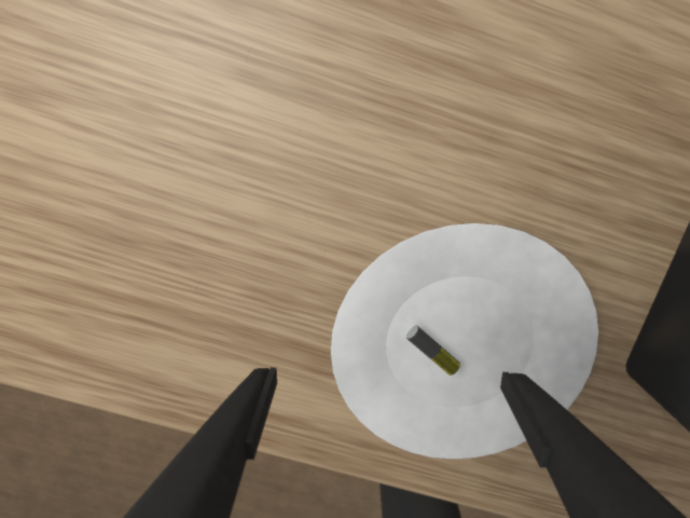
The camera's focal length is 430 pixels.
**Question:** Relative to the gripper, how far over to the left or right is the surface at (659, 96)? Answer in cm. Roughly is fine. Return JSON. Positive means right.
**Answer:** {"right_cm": 20}

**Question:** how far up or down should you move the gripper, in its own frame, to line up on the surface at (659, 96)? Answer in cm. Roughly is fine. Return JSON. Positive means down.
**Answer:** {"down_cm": -9}

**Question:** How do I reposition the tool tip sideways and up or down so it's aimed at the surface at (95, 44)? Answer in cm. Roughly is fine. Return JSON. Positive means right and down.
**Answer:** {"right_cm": -19, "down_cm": -13}

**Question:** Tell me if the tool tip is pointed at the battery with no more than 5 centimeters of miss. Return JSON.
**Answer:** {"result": false}

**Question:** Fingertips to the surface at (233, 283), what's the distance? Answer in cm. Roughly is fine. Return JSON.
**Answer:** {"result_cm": 24}

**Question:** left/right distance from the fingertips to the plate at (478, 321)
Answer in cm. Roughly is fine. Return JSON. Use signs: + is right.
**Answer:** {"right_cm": 9}

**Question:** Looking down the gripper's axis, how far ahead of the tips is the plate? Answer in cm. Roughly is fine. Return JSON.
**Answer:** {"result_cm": 20}

